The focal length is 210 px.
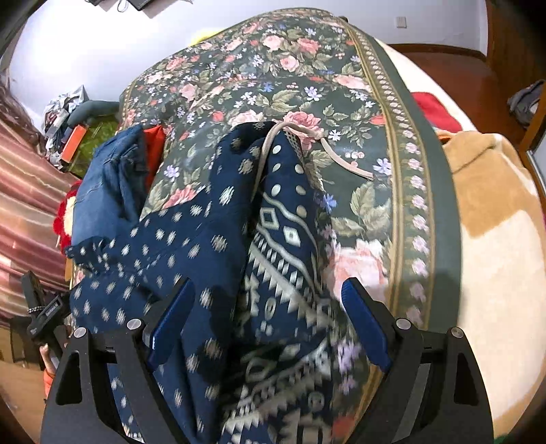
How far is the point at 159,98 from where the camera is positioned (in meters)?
0.42

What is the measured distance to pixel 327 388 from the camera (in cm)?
9.8

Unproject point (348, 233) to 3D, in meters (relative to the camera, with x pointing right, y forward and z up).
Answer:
(0.067, 0.165, -0.006)

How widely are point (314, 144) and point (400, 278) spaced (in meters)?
0.15

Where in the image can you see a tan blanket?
(495, 222)

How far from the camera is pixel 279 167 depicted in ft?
0.50

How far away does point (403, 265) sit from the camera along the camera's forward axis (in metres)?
0.14

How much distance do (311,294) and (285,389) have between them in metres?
0.06

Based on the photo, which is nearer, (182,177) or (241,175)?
(241,175)

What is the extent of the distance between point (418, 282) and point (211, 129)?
0.28 m

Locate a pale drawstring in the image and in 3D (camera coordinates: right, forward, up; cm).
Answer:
(328,150), at (6.1, 19.3, 7.4)

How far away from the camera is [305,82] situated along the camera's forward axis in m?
0.23

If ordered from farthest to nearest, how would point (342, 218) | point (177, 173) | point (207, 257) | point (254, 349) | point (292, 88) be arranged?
point (177, 173) → point (292, 88) → point (342, 218) → point (207, 257) → point (254, 349)

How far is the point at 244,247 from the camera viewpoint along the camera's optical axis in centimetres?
14.5

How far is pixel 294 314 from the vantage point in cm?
10.8

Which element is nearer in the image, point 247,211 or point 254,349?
point 254,349

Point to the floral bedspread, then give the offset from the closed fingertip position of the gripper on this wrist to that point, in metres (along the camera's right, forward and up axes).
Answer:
(273, 68), offset (0.011, 0.177, 0.323)

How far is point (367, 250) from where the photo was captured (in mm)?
153

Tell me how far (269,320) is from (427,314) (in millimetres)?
115

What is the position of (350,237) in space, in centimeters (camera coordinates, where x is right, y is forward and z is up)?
(6.9, 16.3, -0.9)
